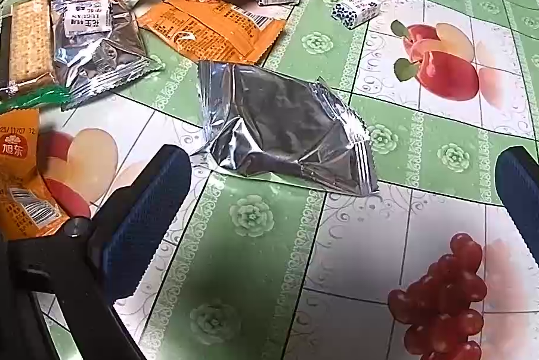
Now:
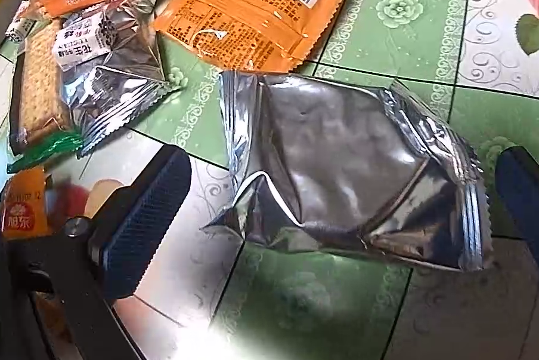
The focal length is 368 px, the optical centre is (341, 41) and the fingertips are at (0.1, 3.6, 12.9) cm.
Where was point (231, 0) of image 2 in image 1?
[206, 14]
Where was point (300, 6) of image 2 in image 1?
[255, 28]
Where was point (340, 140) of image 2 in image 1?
[286, 107]
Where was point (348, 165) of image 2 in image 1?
[291, 121]
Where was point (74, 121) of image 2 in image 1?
[67, 79]
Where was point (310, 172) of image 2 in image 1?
[267, 122]
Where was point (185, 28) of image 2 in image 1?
[168, 27]
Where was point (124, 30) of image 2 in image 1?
[118, 18]
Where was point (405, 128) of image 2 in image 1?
[325, 106]
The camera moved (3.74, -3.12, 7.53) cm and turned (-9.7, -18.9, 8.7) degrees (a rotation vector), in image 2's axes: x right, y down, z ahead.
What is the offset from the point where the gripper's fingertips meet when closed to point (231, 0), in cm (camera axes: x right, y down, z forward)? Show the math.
Match in image 1: (206, 14)
Lens distortion: small
With the camera's turn undone = (206, 14) rotated by (9.7, 18.9, -8.7) degrees = (324, -35)
Disparity in x = 324 − 231 = 93 px
Pixels from centre = 324 − 341 = -17 px
Depth = (focal length × move right − pixels from centre × move ahead) / disparity = (368 × 3.74 − (-17) × 7.53) / 93 = (1376.32 − (-128.01)) / 93 = 1504.33 / 93 = 16.2 cm
Right of the camera ≈ -5.0 cm
Down from the camera ≈ -1.9 cm
Offset = (right, down, depth) − fingertips = (-5.0, -1.9, 16.2) − (0.1, 3.6, 12.9) = (-5.1, -5.5, 3.3) cm
Would the fingertips close on that exact spot? no
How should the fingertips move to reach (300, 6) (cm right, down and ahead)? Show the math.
Match in image 1: (255, 28)
Lens distortion: small
With the camera's turn undone = (255, 28) rotated by (9.7, 18.9, -8.7) degrees = (372, -31)
Disparity in x = 372 − 300 = 72 px
Pixels from centre = 372 − 341 = 31 px
Depth = (focal length × move right − pixels from centre × move ahead) / disparity = (368 × 3.74 − 31 × 7.53) / 72 = (1376.32 − 233.43) / 72 = 1142.89 / 72 = 15.9 cm
Right of the camera = (x − centre x) × depth / focal length = (300 − 341) × 15.9 / 368 = -1.8 cm
Down from the camera = (y − centre y) × depth / focal length = (6 − 41) × 15.9 / 368 = -1.5 cm
Offset = (right, down, depth) − fingertips = (-1.8, -1.5, 15.9) − (0.1, 3.6, 12.9) = (-1.9, -5.1, 3.0) cm
Would the fingertips close on that exact spot? no
